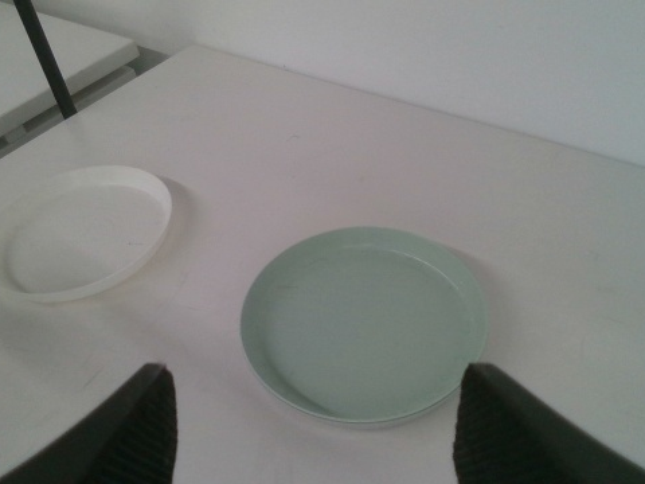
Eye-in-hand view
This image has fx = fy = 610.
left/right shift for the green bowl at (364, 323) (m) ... right 0.053
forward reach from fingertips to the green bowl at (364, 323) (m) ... 0.324
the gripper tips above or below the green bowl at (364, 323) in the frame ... below
